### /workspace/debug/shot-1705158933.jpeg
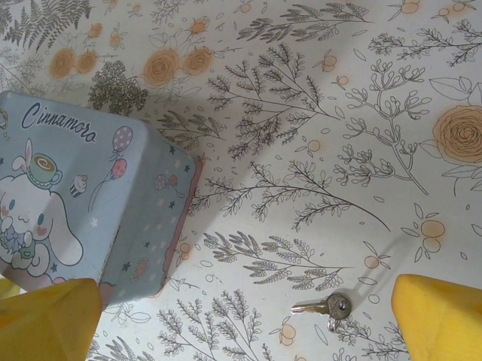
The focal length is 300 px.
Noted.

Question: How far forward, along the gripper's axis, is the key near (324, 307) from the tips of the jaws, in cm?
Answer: 7.1 cm.

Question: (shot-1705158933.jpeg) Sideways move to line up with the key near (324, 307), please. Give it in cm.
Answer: Right by 5.3 cm.

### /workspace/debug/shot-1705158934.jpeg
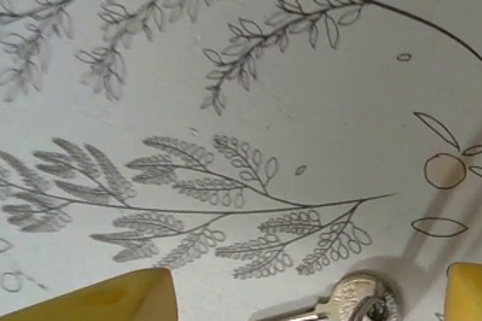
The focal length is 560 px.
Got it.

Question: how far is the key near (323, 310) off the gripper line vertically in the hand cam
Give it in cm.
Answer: Down by 2.9 cm.

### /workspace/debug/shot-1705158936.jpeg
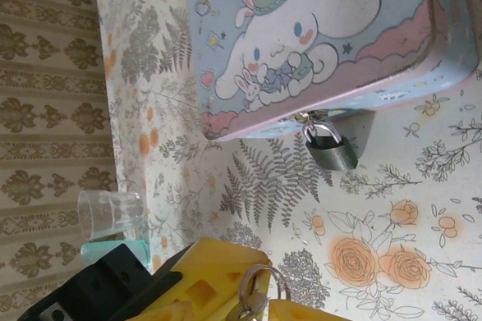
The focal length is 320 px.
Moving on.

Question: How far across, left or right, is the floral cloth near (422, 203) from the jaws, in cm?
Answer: Right by 12.8 cm.

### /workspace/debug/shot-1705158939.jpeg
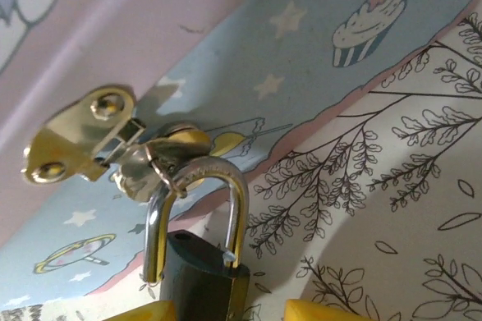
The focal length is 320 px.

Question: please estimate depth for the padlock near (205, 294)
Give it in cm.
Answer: 8.9 cm.

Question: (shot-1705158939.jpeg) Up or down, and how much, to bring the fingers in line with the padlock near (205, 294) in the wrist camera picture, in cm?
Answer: Up by 0.9 cm.

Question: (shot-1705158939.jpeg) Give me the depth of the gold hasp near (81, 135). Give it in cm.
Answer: 5.8 cm.

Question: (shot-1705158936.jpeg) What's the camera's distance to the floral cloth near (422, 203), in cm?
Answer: 20.9 cm.

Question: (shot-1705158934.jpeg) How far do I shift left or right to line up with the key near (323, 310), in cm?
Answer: Right by 0.3 cm.

